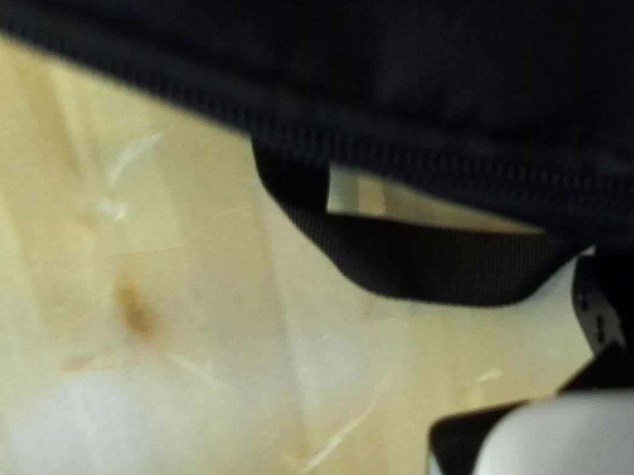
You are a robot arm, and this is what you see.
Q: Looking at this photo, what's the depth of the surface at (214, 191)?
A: ~220 mm
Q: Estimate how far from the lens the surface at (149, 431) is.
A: ~253 mm
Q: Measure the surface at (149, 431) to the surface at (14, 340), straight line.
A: ~58 mm
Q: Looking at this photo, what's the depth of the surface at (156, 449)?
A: ~255 mm
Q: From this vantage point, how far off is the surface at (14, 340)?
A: ~246 mm
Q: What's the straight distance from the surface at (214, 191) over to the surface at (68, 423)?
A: ~110 mm
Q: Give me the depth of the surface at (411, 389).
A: ~235 mm
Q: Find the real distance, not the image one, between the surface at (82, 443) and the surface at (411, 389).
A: ~128 mm
